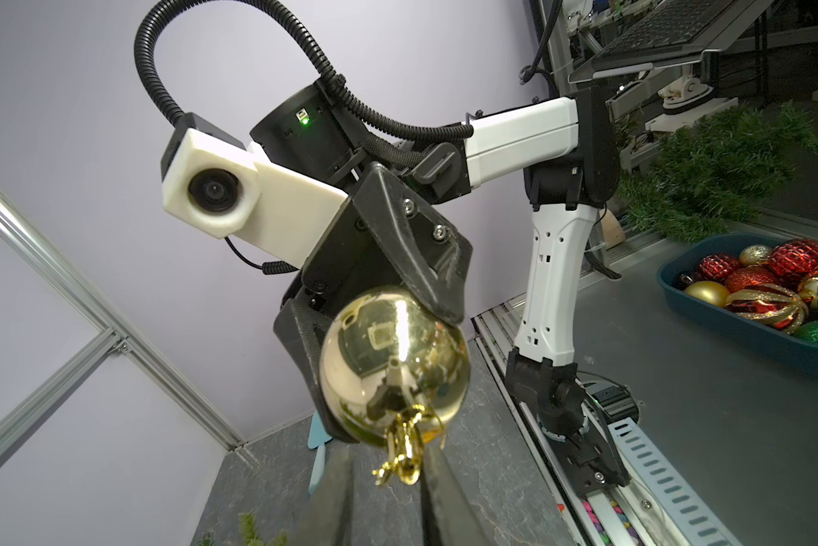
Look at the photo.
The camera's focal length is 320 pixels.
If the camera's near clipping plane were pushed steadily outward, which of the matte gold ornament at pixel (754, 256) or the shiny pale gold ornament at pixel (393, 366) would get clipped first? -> the shiny pale gold ornament
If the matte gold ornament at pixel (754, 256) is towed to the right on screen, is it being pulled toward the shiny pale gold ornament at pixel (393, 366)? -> no
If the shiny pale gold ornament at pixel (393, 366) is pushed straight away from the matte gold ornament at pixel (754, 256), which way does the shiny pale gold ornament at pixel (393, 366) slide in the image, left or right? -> left
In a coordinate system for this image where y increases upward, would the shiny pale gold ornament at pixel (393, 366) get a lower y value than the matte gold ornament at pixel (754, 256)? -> yes
